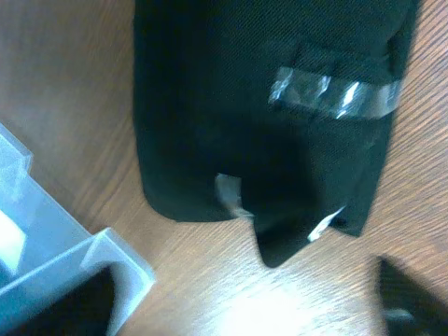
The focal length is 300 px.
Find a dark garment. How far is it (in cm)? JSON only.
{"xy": [220, 63], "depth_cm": 16.6}
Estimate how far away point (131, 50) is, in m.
0.201
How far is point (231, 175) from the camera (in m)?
0.192
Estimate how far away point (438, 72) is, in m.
0.138
